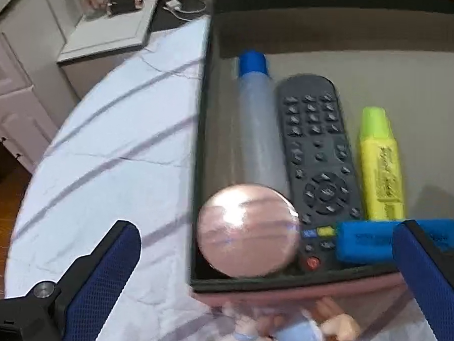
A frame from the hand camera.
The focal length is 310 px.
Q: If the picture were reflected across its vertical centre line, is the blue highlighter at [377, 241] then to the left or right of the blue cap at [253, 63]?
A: Left.
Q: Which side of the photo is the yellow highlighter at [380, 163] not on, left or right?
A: Left.
